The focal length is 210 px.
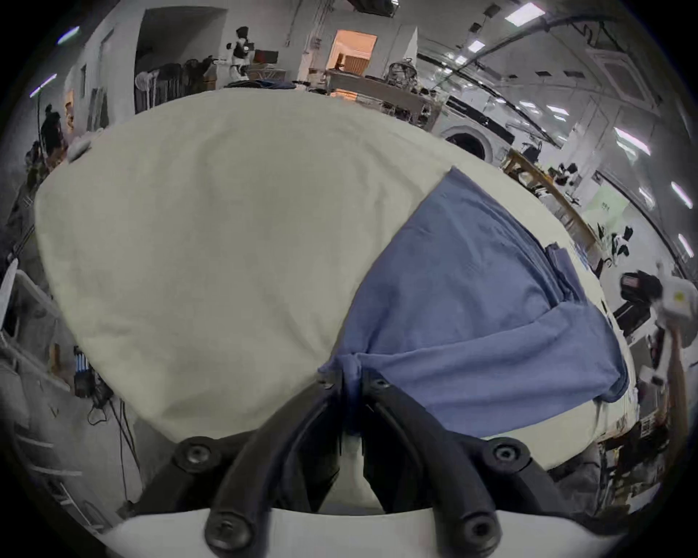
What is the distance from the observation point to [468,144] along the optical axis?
1185 millimetres

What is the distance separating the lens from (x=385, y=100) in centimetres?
118.8

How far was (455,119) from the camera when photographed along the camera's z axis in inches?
41.12

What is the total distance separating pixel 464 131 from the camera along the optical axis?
109.6 cm

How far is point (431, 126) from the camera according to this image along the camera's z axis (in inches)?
46.46

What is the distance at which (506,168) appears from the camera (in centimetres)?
123.6
